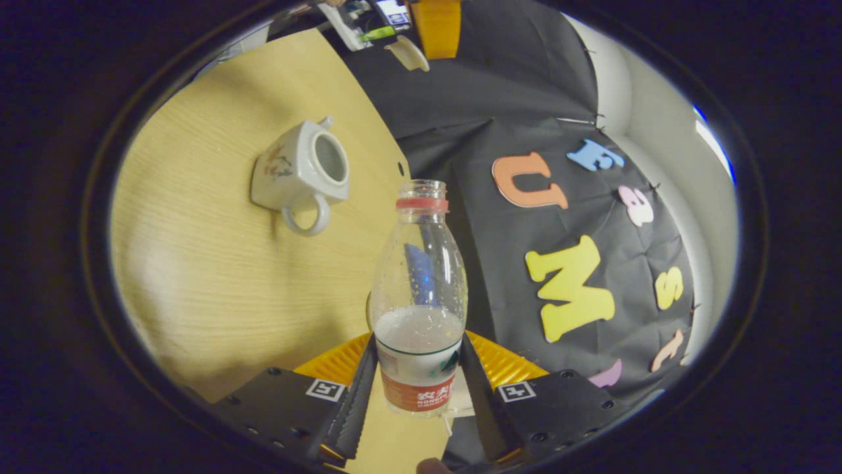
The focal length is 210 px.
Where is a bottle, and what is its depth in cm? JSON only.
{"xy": [419, 288], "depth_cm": 10.6}
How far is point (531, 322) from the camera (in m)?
0.528
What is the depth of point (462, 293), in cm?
11.7
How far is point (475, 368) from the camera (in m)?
0.094
